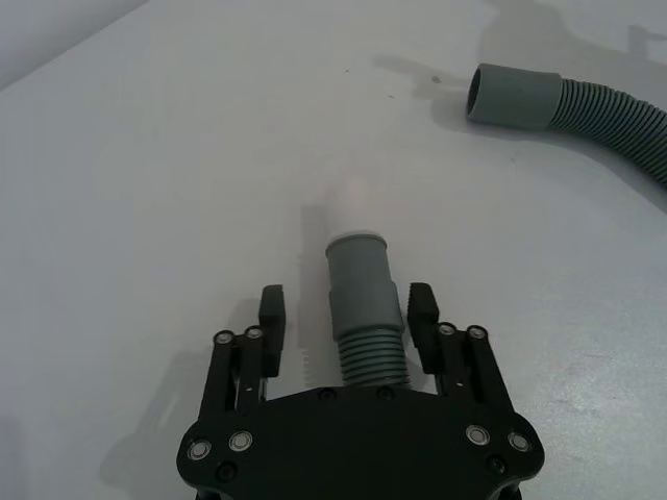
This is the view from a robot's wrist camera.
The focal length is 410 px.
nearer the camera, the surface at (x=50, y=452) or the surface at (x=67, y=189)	The surface at (x=50, y=452)
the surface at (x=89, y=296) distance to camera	19.0 cm
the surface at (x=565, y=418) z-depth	17.3 cm
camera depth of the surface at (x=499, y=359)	18.3 cm
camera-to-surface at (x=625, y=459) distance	16.6 cm
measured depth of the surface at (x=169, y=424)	16.6 cm
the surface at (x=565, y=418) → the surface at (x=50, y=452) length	21.0 cm
